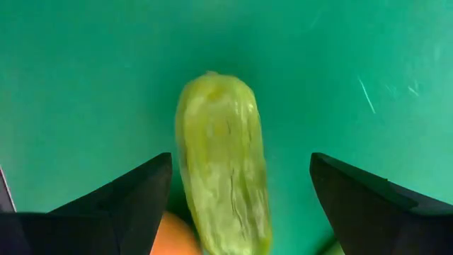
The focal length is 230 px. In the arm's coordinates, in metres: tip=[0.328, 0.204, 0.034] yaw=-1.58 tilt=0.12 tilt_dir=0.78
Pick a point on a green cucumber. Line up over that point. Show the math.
Green cucumber: at (226, 170)
Going straight down, the gripper lands at: (247, 165)
Offset right in the image ≈ -0.010 m
Offset up in the image ≈ -0.002 m
Image right, in the arm's axes = (cos(yaw), sin(yaw)) = (cos(-1.58), sin(-1.58)) = (-0.009, -1.000)
Image up, in the arm's axes = (-sin(yaw), cos(yaw)) = (1.000, -0.009)
Move = offset right × image right + offset up × image up = -0.010 × (-0.009, -1.000) + (-0.002) × (1.000, -0.009) = (-0.002, 0.010) m
Goal = tip + move = (0.328, 0.204) + (-0.002, 0.010) = (0.326, 0.214) m
Length of the move = √((-0.002)² + 0.010²) = 0.010 m
Lined up before moving (within 0.02 m)? 0.010 < 0.02, so yes
